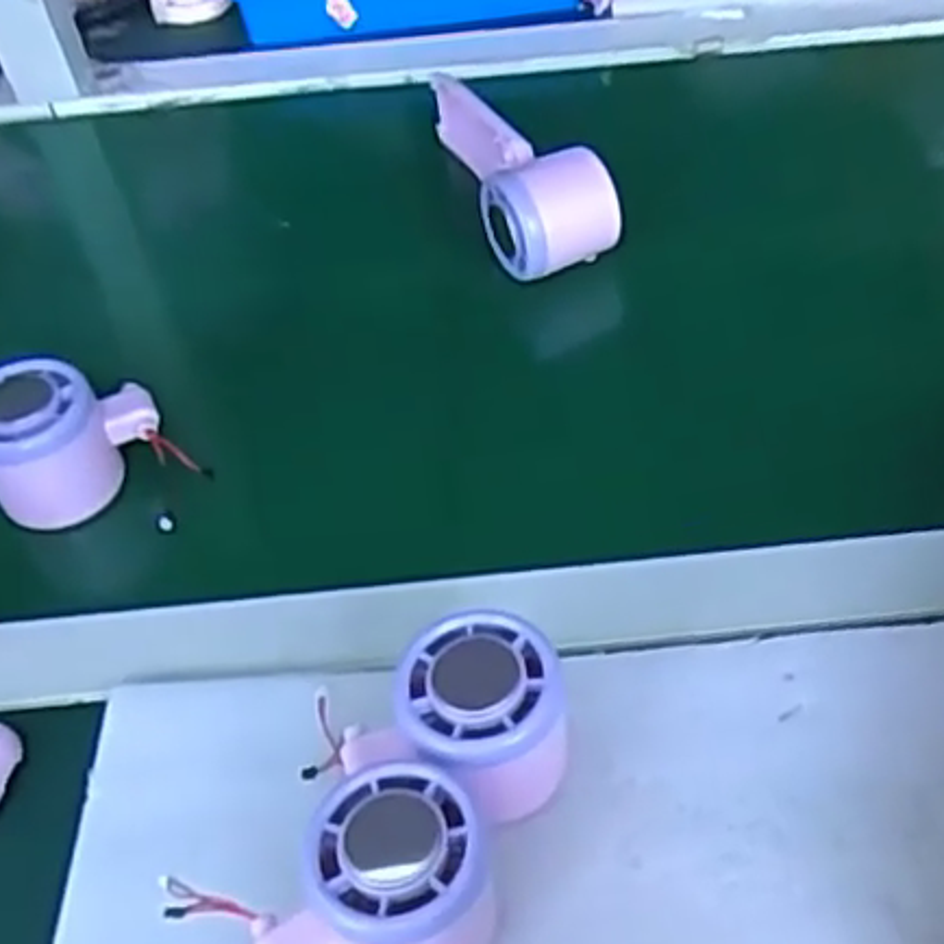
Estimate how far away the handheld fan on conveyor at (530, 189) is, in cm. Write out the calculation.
Edge pixels: (445, 75), (540, 279)
Physical size ≈ 12.2 cm
Size in pixels = √((540 − 445)² + (279 − 75)²) = 225 px
Focal length ≈ 1240 px
Distance = focal length × physical size ÷ size in pixels = 1240 × 12.2 ÷ 225 = 67.2 cm
